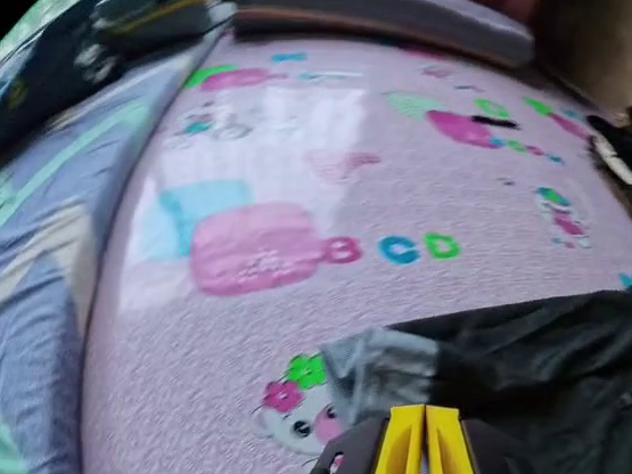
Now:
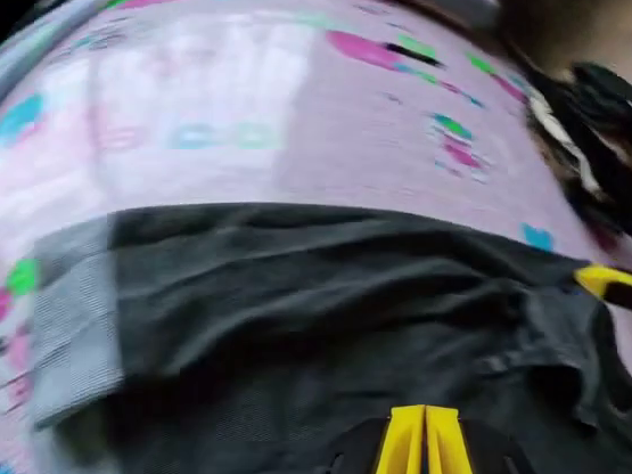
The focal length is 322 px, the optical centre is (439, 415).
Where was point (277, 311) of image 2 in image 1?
[518, 387]
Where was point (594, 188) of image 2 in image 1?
out of view
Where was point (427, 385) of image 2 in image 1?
[594, 421]
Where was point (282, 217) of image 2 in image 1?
[496, 318]
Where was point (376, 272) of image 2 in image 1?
[555, 349]
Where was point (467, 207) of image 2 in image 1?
[585, 276]
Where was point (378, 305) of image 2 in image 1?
[563, 373]
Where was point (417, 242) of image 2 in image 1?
[570, 320]
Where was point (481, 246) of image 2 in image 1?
[604, 310]
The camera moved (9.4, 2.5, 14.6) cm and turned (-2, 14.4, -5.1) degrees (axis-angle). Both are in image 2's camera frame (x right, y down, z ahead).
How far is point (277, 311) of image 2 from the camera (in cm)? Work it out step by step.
In image 1: (518, 387)
Lens distortion: too large to triangulate
Depth by eye ≈ 16.6 cm
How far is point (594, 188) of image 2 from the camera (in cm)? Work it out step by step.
In image 1: out of view, so can't triangulate
Depth by eye ≈ 46.1 cm
